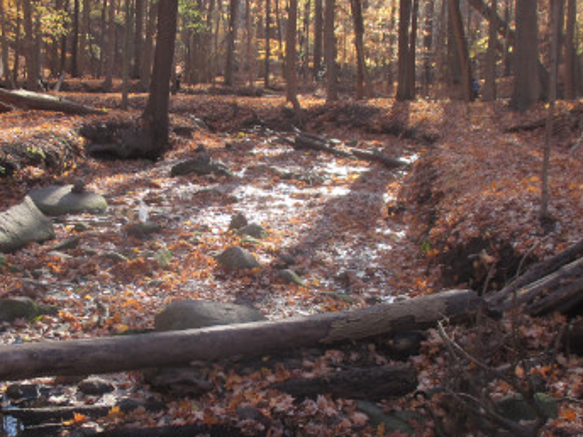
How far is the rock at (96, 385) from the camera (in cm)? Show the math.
Opposite edges: (77, 386), (115, 386)
Actual size ≈ 34.7 cm
Size in the image = 115 - 77 = 38 px
Focal length ≈ 670 px
Depth = focal length * actual size / size in the image = 670 * 34.7 / 38 = 611.8 cm
